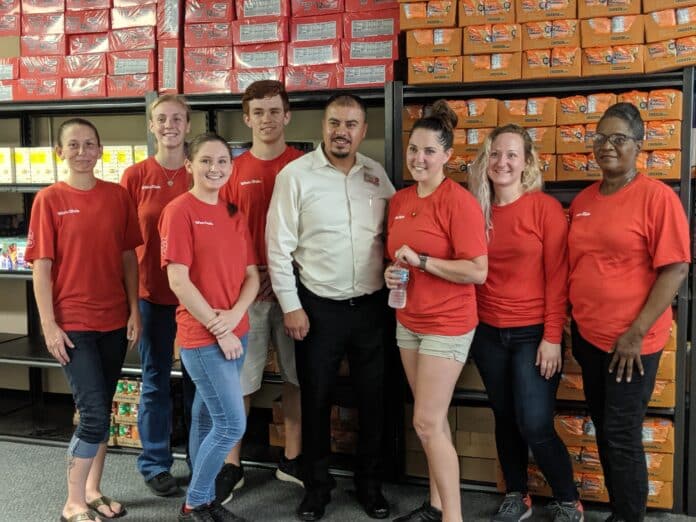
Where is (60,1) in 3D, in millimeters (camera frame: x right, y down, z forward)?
(-1548, -1397, 3535)

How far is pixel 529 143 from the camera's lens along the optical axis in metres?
2.56

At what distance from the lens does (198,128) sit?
13.3 ft

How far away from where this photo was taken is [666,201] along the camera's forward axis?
89.6 inches

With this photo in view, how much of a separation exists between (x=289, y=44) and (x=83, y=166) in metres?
1.21

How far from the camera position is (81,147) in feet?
8.57

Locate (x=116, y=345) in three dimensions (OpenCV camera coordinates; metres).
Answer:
(-0.96, 0.35, 2.73)

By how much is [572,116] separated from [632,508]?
1.63 m

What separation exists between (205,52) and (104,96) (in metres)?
0.61

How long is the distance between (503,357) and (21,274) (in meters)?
2.66

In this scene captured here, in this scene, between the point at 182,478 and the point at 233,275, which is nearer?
the point at 233,275

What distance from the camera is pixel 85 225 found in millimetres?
2623

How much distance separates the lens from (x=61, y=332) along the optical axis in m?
2.56

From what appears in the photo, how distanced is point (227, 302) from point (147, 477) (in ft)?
4.00

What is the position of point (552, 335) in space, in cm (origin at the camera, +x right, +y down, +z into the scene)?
(78, 28, 250)

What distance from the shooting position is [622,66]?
283 cm

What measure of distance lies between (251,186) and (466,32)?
3.93ft

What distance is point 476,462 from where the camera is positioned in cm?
314

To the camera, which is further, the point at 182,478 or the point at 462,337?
the point at 182,478

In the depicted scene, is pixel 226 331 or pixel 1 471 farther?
pixel 1 471

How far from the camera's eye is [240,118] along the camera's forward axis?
13.1ft
